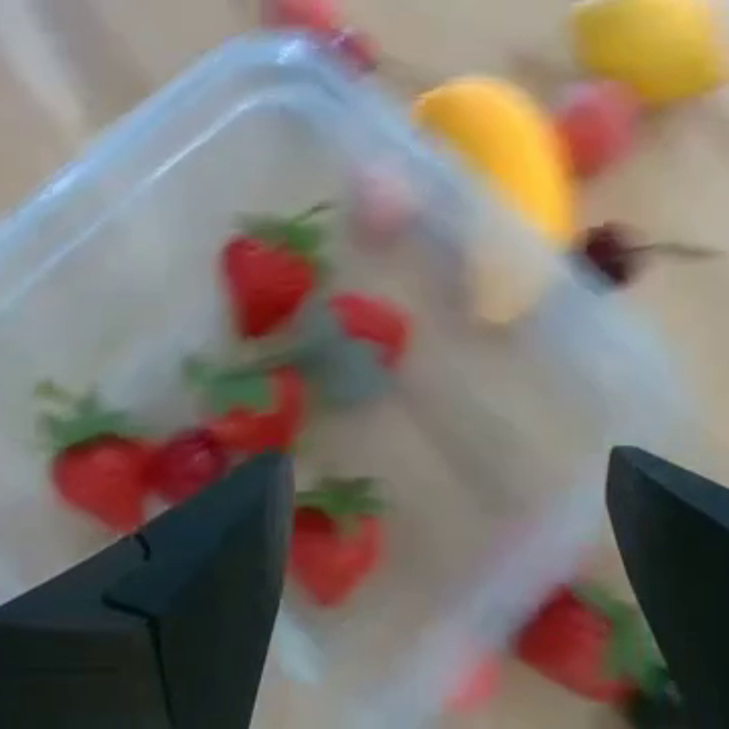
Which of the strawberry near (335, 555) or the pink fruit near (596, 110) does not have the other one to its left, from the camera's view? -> the strawberry
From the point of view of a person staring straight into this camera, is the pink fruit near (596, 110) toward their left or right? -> left
